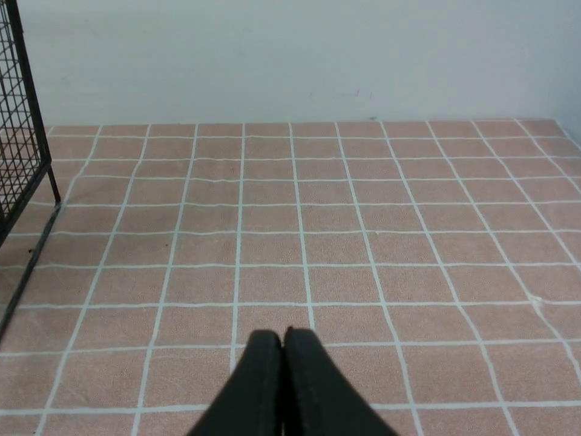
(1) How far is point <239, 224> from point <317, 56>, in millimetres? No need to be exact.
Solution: Approx. 217 millimetres.
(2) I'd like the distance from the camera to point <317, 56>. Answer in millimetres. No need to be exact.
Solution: Approx. 555 millimetres.
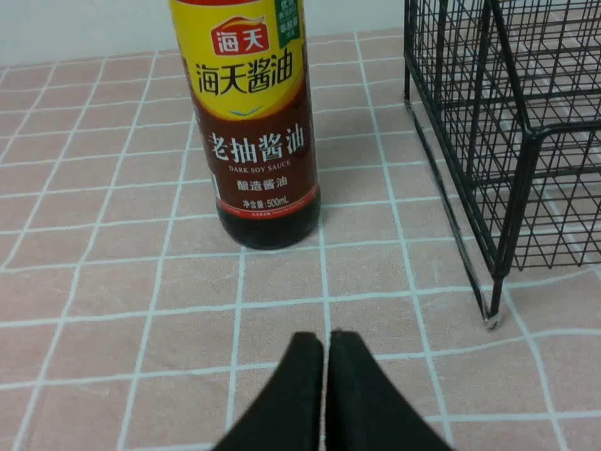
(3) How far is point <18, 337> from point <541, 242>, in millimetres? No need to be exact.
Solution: Approx. 295 millimetres.
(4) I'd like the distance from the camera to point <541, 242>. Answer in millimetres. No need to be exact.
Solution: Approx. 327 millimetres.
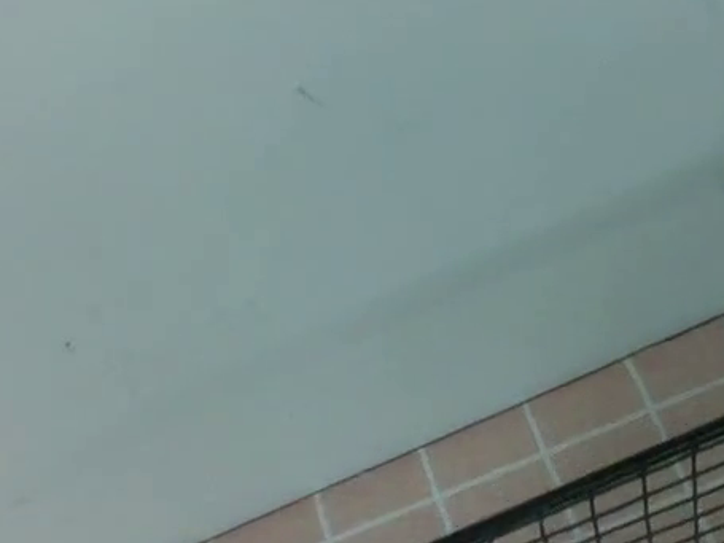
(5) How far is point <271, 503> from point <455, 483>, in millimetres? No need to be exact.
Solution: Approx. 78 millimetres.
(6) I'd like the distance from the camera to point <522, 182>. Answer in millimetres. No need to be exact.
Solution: Approx. 484 millimetres.
